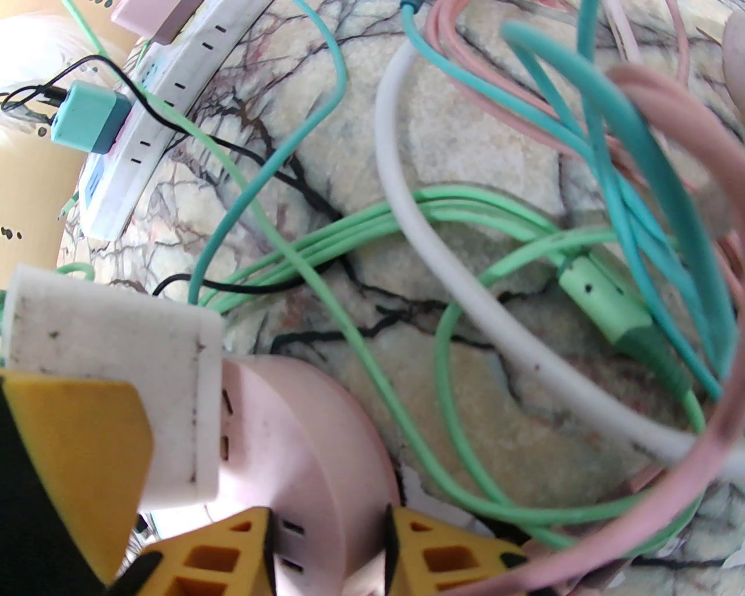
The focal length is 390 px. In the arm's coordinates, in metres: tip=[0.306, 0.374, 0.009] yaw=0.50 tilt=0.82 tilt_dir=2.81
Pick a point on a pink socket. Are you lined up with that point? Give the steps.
Pink socket: pixel (302, 442)
Spot straight below the gripper: (344, 496)
Offset right in the picture ≈ -0.006 m
Offset up in the picture ≈ 0.016 m
Picture right, in the arm's axes = (cos(yaw), sin(yaw)) = (cos(0.50), sin(0.50)) = (0.878, 0.479)
Picture up, in the arm's axes = (-sin(yaw), cos(yaw)) = (-0.479, 0.878)
Move = offset right · picture right + offset up · picture up = -0.006 · (0.878, 0.479) + 0.016 · (-0.479, 0.878) = (-0.013, 0.011) m
Target = tip + move = (0.306, 0.374) + (-0.013, 0.011) = (0.293, 0.385) m
Distance to move = √((-0.013)² + 0.011²) = 0.017 m
Lined up (within 0.02 m)? 0.017 < 0.02, so yes
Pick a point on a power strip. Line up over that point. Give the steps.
Power strip: pixel (198, 53)
Spot straight below the gripper: (344, 496)
Offset right in the picture ≈ -0.105 m
Offset up in the picture ≈ 0.200 m
Picture right, in the arm's axes = (cos(yaw), sin(yaw)) = (cos(0.50), sin(0.50)) = (0.878, 0.479)
Picture up, in the arm's axes = (-sin(yaw), cos(yaw)) = (-0.479, 0.878)
Move = offset right · picture right + offset up · picture up = -0.105 · (0.878, 0.479) + 0.200 · (-0.479, 0.878) = (-0.188, 0.125) m
Target = tip + move = (0.306, 0.374) + (-0.188, 0.125) = (0.118, 0.499) m
Distance to move = √((-0.188)² + 0.125²) = 0.226 m
Already lined up (within 0.02 m)? 0.226 ≥ 0.02, so no
